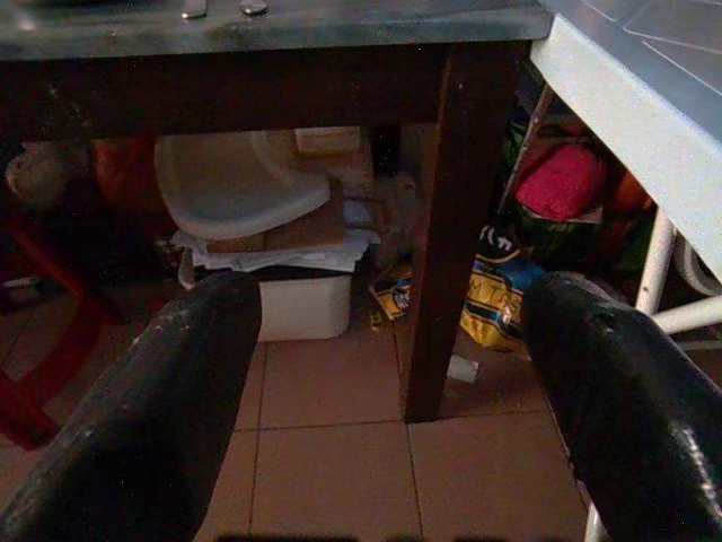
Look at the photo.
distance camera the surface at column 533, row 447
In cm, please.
80.7 cm
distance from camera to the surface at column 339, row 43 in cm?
32.5 cm
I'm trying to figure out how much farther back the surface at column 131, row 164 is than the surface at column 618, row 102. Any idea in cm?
59.0 cm
